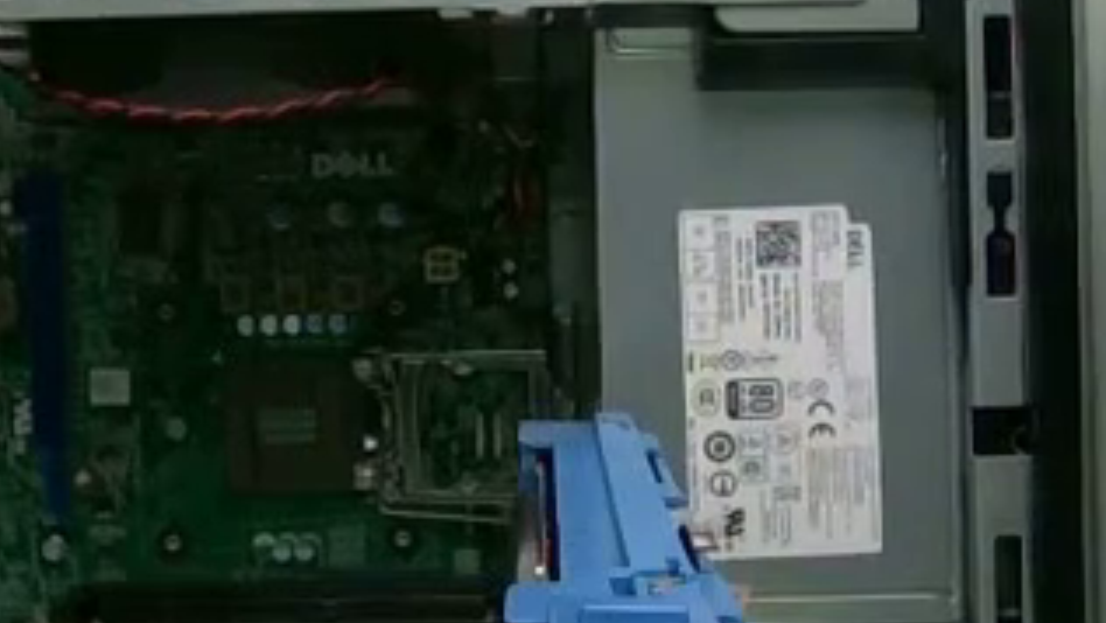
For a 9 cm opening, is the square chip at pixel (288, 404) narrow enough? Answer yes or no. yes
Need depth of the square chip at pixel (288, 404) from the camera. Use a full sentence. By my estimate, the square chip at pixel (288, 404) is 45 cm from the camera.
